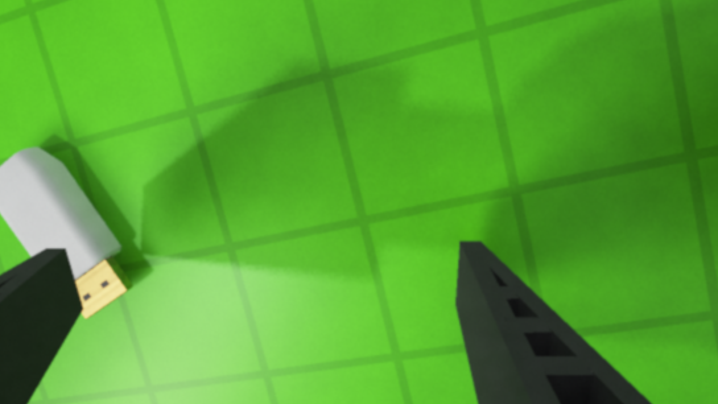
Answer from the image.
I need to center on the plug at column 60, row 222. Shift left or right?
left

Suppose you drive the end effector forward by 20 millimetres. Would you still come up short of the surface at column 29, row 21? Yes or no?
yes

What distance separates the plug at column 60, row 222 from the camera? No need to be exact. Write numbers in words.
one hundred eighteen millimetres

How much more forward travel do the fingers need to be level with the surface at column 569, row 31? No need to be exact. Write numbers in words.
fifteen millimetres

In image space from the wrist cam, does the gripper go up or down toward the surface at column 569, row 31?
up

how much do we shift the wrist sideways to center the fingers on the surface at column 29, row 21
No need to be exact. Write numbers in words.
left: fifty-seven millimetres

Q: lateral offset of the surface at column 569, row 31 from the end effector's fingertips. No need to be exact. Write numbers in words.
right: fifty-nine millimetres

